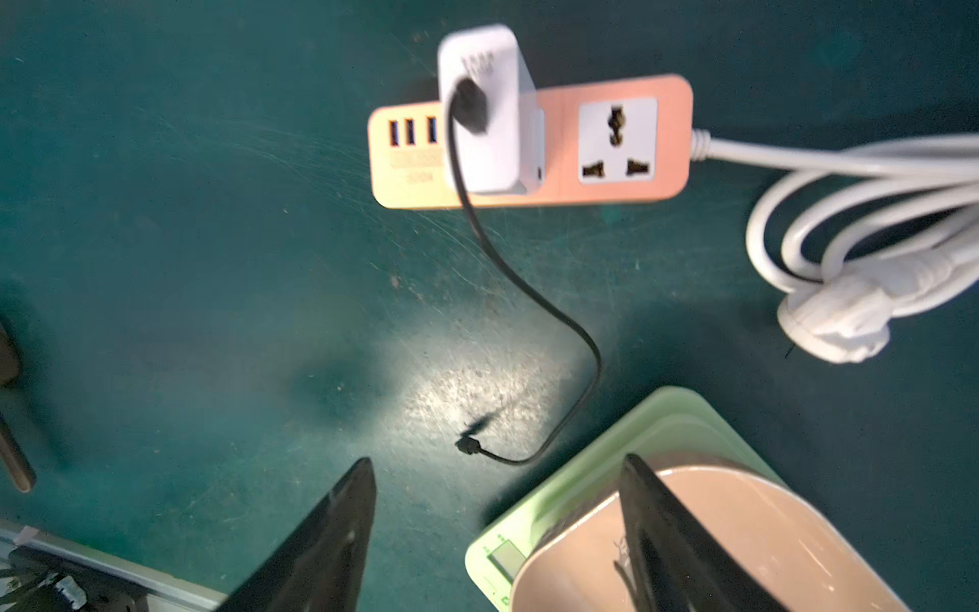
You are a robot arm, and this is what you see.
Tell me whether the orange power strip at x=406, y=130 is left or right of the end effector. Should be left.
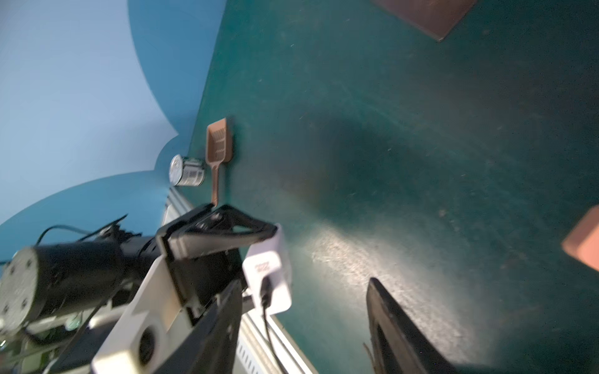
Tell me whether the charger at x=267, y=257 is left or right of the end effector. Should be left.
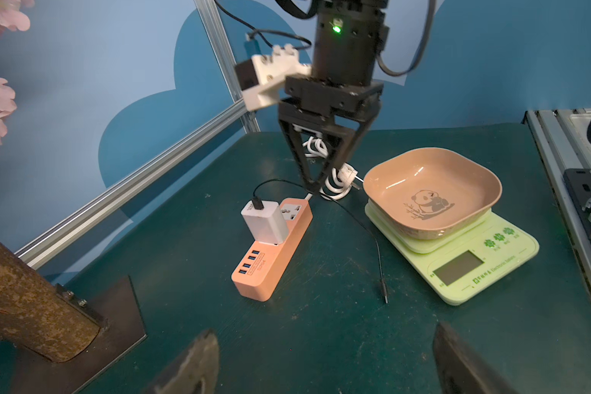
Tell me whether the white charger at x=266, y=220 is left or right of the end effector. Should be left.
